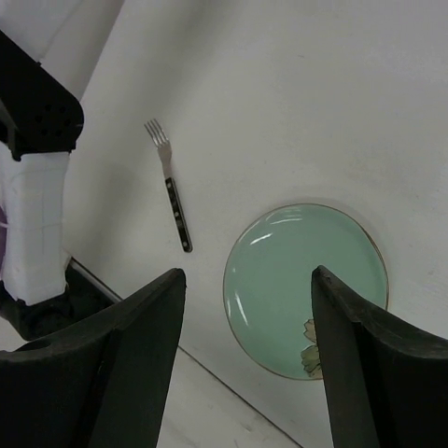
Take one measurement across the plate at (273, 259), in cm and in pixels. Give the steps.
Physical size ≈ 20.3 cm
Edge pixels: (243, 347), (357, 223)
Size in pixels = √((357 - 243)² + (347 - 223)²) = 168 px
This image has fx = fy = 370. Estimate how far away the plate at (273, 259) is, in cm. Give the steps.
Distance = focal length · physical size / size in pixels = 370 · 20.3 / 168 = 44.7 cm
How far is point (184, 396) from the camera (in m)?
0.487
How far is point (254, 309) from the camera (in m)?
0.454
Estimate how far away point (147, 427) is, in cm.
10.0
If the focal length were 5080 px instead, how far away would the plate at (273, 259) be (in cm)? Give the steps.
Distance = focal length · physical size / size in pixels = 5080 · 20.3 / 168 = 613.8 cm
